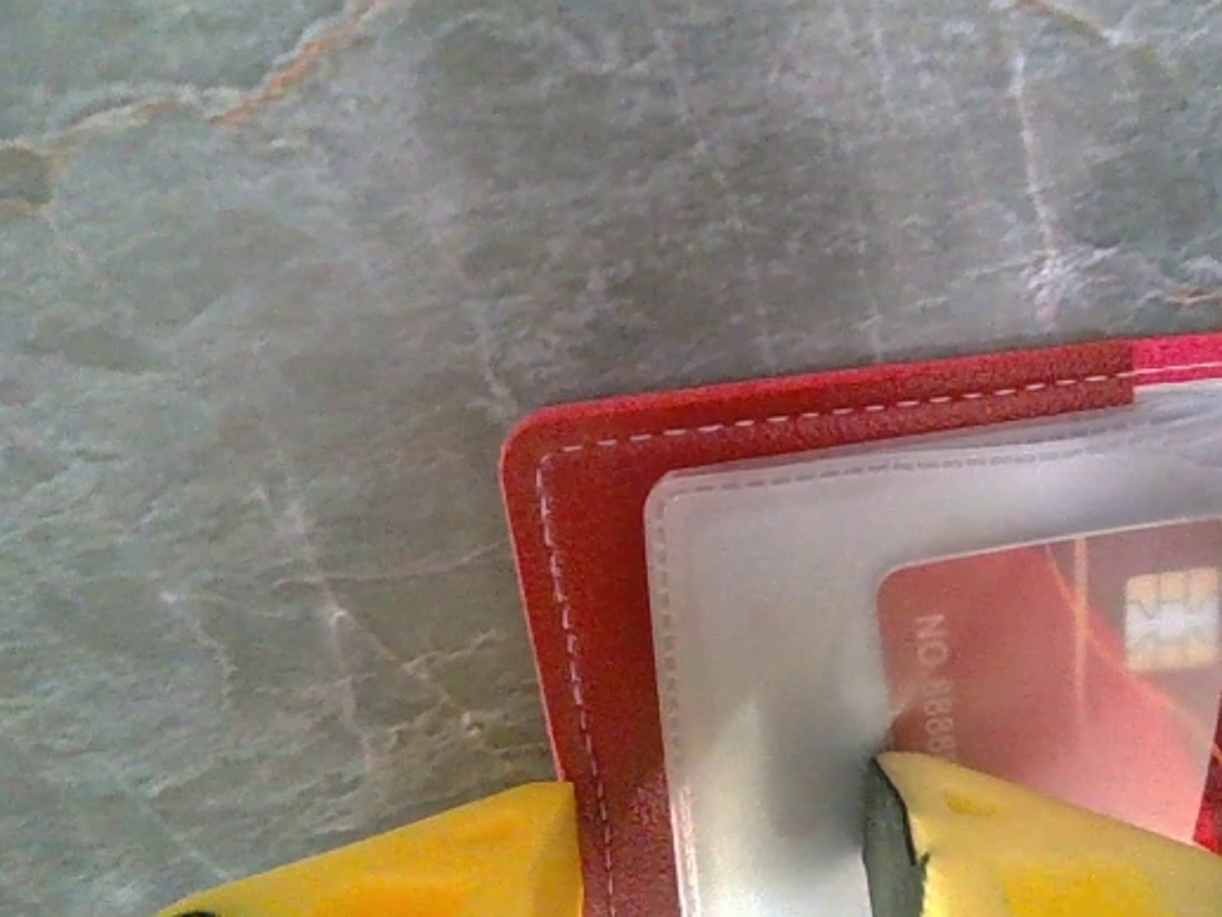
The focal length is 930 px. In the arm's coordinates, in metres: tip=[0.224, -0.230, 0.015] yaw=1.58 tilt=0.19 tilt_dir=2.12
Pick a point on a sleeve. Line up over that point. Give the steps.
Sleeve: at (774, 672)
Going straight down, the gripper lands at: (726, 804)
Gap right in the picture ≈ 0.004 m
Gap up in the picture ≈ 0.015 m
Picture right, in the arm's axes = (cos(yaw), sin(yaw)) = (cos(1.58), sin(1.58)) = (-0.009, 1.000)
Picture up, in the arm's axes = (-sin(yaw), cos(yaw)) = (-1.000, -0.009)
Move = gap right * picture right + gap up * picture up = 0.004 * (-0.009, 1.000) + 0.015 * (-1.000, -0.009) = (-0.015, 0.004) m
Target = tip + move = (0.224, -0.230) + (-0.015, 0.004) = (0.209, -0.226) m
Length of the move = sqrt((-0.015)^2 + 0.004^2) = 0.016 m
Already lined up (within 0.02 m)? 0.016 < 0.02, so yes
